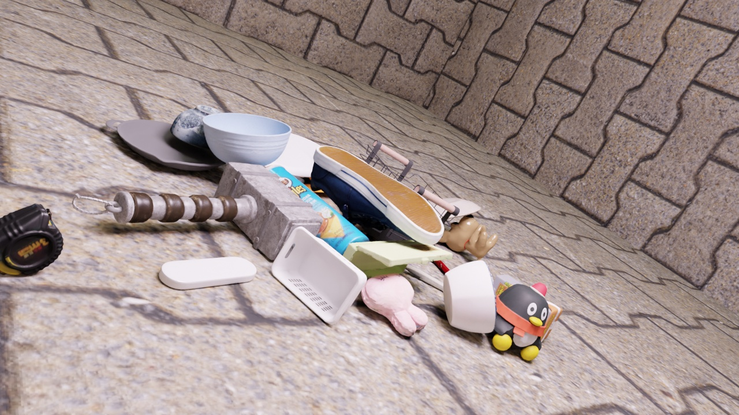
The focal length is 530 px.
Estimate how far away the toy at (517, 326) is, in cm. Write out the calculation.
Opposite edges: (523, 284), (523, 359)
Physical size ≈ 12.6 cm
Apparent size = 359 - 284 = 75 px
Distance = focal length * physical size / apparent size = 530 * 12.6 / 75 = 89.0 cm
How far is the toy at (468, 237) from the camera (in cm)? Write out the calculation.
Opposite edges: (450, 224), (487, 253)
Physical size ≈ 10.4 cm
Apparent size = sqrt((487 - 450)^2 + (253 - 224)^2) = 47 px
Distance = focal length * physical size / apparent size = 530 * 10.4 / 47 = 117.3 cm
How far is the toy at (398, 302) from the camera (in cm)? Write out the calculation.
Opposite edges: (368, 278), (426, 325)
Physical size ≈ 11.0 cm
Apparent size = sqrt((426 - 368)^2 + (325 - 278)^2) = 75 px
Distance = focal length * physical size / apparent size = 530 * 11.0 / 75 = 77.7 cm
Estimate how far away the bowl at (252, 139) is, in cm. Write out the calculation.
Opposite edges: (203, 127), (290, 134)
Physical size ≈ 15.4 cm
Apparent size = sqrt((290 - 203)^2 + (134 - 127)^2) = 87 px
Distance = focal length * physical size / apparent size = 530 * 15.4 / 87 = 93.8 cm
